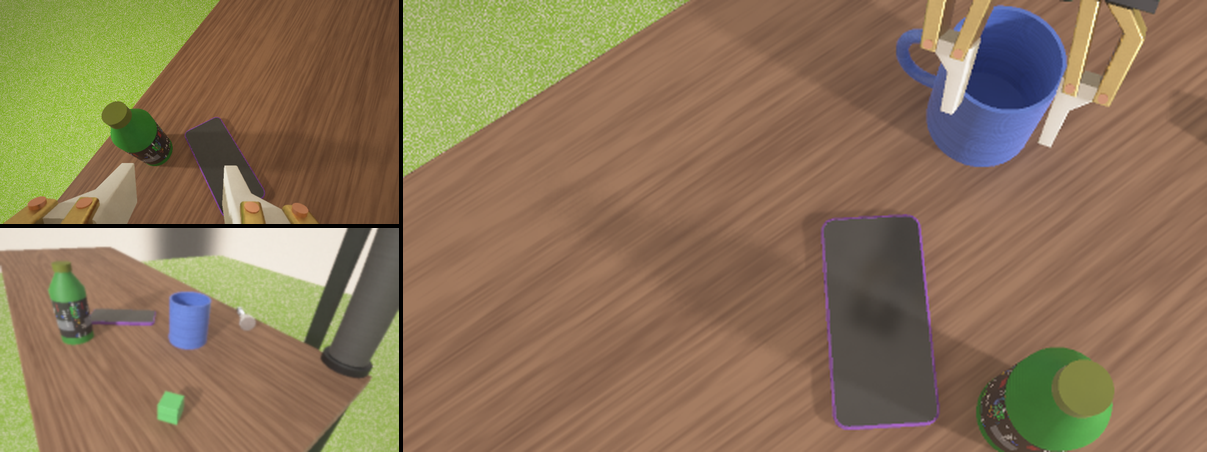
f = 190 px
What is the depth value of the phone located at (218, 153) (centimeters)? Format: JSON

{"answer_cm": 32.2}

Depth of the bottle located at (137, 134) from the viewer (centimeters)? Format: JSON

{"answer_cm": 23.4}

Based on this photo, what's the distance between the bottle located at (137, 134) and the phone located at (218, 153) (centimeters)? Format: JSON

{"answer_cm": 14.7}

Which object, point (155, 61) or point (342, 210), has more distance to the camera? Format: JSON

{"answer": "point (155, 61)"}

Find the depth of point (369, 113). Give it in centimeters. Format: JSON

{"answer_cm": 33.1}

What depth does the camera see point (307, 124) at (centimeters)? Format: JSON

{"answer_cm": 33.6}

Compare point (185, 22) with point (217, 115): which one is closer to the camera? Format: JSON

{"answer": "point (217, 115)"}

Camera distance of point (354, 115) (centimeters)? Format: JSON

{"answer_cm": 33.3}

